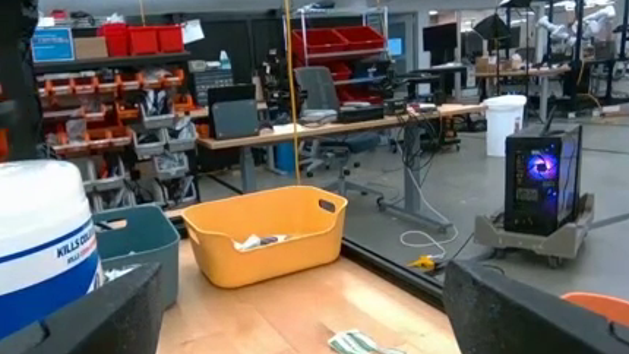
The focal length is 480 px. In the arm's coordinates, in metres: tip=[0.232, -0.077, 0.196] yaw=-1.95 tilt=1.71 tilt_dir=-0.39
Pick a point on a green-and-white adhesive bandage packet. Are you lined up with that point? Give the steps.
Green-and-white adhesive bandage packet: at (350, 343)
Spot straight below the gripper: below the image
Gap right in the image ≈ 0.056 m
Gap up in the image ≈ 0.297 m
Image right, in the arm's axes = (cos(yaw), sin(yaw)) = (cos(-1.95), sin(-1.95)) = (-0.370, -0.929)
Image up, in the arm's axes = (-sin(yaw), cos(yaw)) = (0.929, -0.370)
Move = gap right · image right + gap up · image up = 0.056 · (-0.370, -0.929) + 0.297 · (0.929, -0.370) = (0.255, -0.162) m
Target = tip + move = (0.232, -0.077) + (0.255, -0.162) = (0.487, -0.239) m
Length of the move = √(0.255² + (-0.162)²) = 0.302 m
Lined up (within 0.02 m)? 0.302 ≥ 0.02, so no
